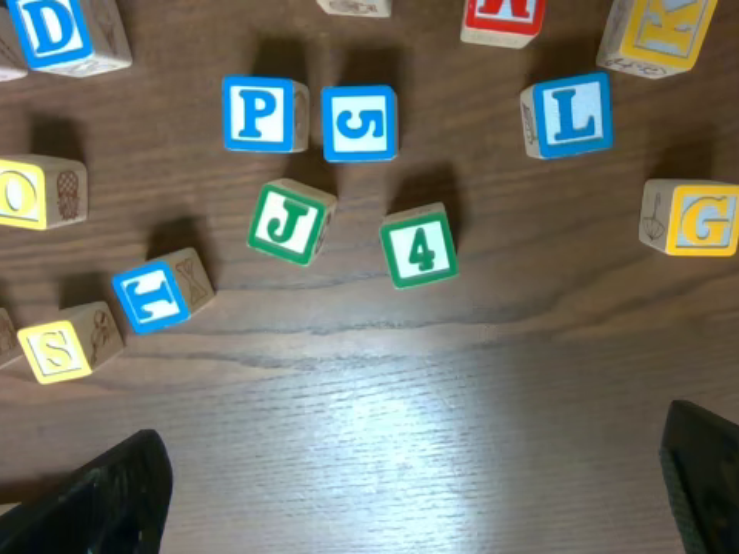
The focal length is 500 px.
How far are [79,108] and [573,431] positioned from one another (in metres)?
0.305

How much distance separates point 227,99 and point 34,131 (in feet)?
0.382

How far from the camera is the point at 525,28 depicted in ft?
0.627

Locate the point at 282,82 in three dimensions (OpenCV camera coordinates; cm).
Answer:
(-3.6, -8.1, 20.8)

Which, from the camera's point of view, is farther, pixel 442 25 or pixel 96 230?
pixel 96 230

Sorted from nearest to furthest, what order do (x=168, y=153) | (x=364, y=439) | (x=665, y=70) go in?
(x=665, y=70), (x=168, y=153), (x=364, y=439)

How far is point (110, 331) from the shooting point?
0.275 meters

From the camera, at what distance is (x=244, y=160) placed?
249 millimetres

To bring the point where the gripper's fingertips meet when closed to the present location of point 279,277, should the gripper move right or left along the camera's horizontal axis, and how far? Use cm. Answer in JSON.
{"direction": "left", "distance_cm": 5.2}

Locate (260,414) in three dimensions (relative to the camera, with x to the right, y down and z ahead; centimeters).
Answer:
(-6.1, 7.8, 28.6)

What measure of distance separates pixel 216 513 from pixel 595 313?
250mm

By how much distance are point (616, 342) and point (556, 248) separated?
0.199ft

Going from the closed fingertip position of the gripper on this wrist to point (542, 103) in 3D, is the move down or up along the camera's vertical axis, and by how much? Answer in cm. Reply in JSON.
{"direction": "up", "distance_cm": 10.5}

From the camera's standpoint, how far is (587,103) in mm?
196

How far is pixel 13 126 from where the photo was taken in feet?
0.845

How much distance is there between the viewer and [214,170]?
25.2 centimetres

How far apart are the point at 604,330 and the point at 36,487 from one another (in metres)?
0.349

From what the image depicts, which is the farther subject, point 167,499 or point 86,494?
point 167,499

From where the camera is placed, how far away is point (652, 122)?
222 millimetres

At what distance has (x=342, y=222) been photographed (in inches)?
9.88

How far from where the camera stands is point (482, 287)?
252mm

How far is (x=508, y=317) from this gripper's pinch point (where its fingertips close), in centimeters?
17.4

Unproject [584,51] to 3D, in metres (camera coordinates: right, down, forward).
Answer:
(0.097, -0.101, 0.217)

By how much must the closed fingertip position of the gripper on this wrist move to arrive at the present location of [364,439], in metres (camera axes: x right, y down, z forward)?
(-0.008, 0.057, 0.189)

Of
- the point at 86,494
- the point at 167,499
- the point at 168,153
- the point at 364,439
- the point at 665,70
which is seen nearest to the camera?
the point at 86,494

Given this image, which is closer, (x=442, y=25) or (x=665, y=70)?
(x=665, y=70)

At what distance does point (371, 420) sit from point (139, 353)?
0.135m
